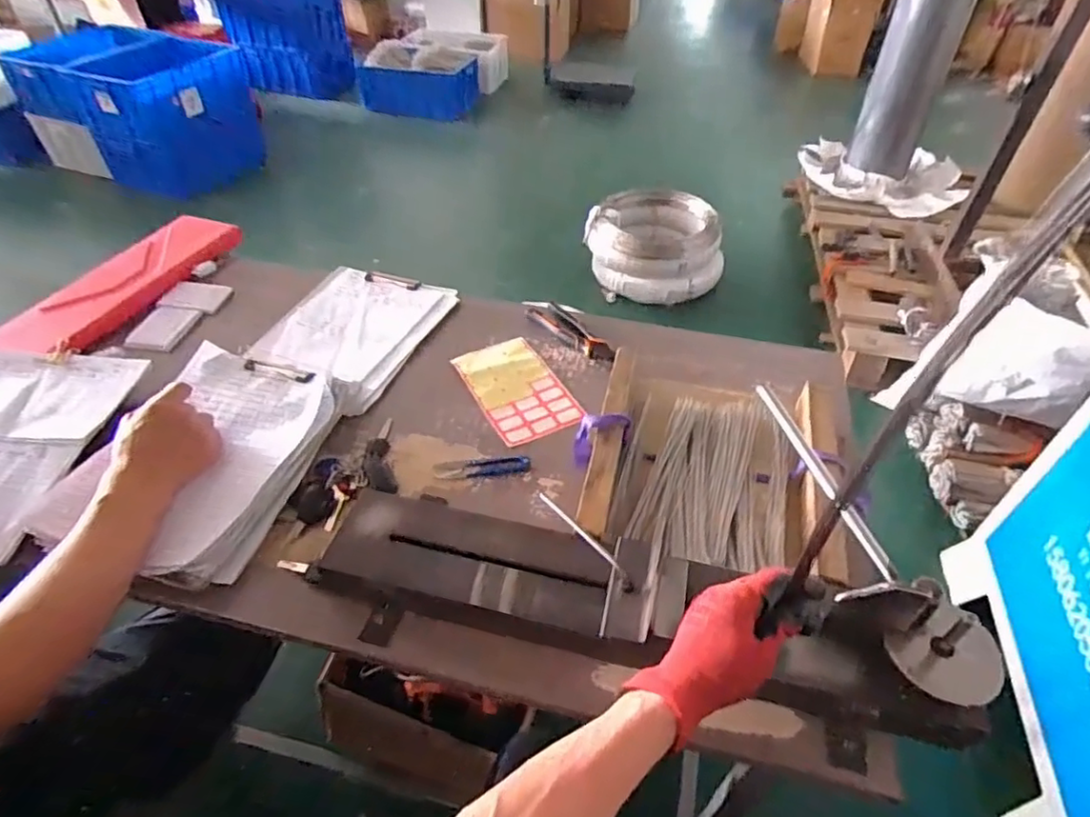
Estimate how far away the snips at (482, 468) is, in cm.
76.5
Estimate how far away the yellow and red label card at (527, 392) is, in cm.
87.3
